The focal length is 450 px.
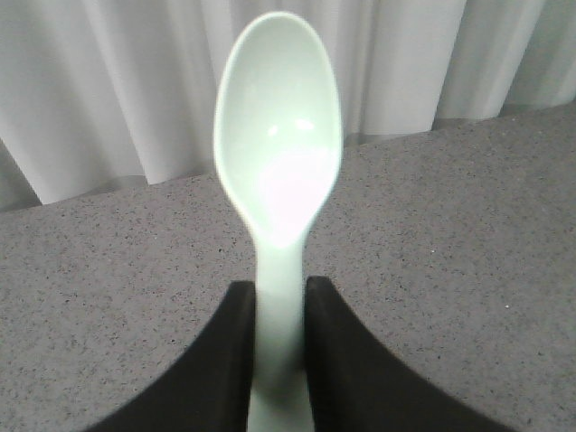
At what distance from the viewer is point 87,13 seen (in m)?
0.468

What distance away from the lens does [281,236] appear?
0.128 m

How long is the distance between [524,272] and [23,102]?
2.039 feet

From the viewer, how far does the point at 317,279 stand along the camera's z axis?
0.118 meters

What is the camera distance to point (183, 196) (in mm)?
624

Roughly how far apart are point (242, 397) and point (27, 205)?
0.677 meters

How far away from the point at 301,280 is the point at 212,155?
0.590 metres

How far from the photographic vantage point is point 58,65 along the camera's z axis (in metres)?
0.545

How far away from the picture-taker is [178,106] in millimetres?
611

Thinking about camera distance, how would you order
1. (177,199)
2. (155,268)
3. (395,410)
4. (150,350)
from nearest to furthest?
1. (395,410)
2. (150,350)
3. (155,268)
4. (177,199)

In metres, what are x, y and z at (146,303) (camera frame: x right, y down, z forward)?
(-0.163, 0.101, 0.521)

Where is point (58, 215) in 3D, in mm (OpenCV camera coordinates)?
(-314, -1, 612)

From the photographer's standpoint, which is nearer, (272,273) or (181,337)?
(272,273)

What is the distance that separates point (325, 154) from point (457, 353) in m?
0.404

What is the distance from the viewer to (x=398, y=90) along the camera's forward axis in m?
0.640

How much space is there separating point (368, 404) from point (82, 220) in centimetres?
61.0

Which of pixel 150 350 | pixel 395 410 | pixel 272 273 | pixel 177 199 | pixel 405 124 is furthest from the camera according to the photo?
pixel 405 124

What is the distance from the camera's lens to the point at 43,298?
530 millimetres

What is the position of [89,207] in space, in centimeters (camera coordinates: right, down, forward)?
(-27.5, -1.2, 61.8)

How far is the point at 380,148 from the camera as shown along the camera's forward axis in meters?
0.670

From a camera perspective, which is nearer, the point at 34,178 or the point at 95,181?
the point at 34,178

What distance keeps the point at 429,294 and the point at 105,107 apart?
1.560 feet

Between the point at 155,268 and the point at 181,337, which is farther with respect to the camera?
the point at 155,268
